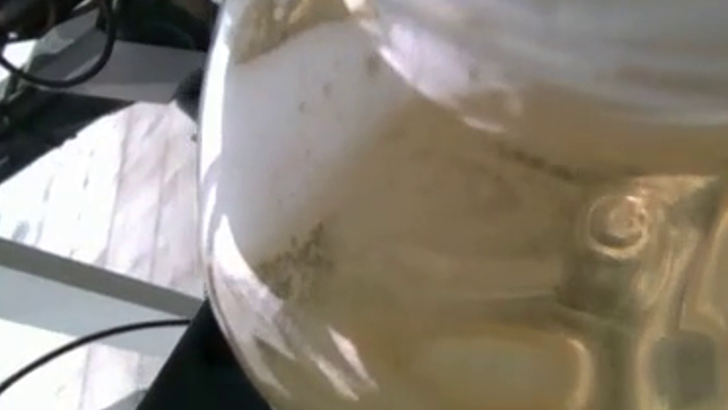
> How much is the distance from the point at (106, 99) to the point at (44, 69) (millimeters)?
Straight line: 47 mm.
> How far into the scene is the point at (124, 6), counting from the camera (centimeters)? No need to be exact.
Close to 47 cm.
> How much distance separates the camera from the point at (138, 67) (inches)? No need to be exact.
Depth: 19 in.
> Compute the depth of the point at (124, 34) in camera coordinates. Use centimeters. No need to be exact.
I'd estimate 47 cm.
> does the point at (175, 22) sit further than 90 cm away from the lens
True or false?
false
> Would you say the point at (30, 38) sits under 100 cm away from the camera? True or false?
true
